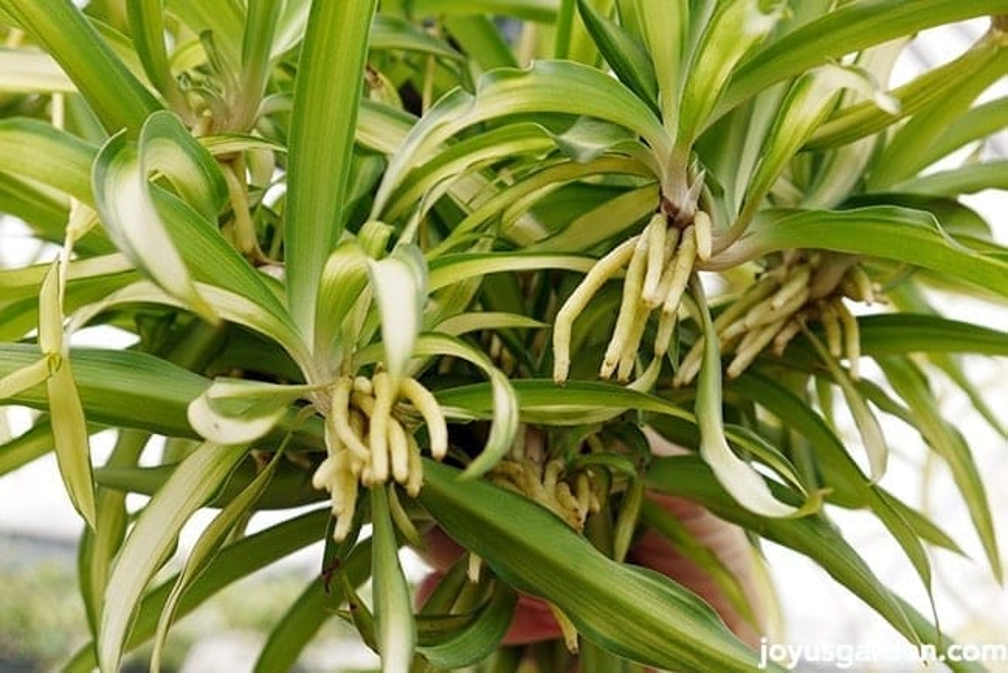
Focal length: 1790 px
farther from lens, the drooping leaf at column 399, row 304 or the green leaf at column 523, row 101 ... the green leaf
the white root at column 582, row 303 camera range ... 16.2 inches
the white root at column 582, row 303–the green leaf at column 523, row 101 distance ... 1.9 inches
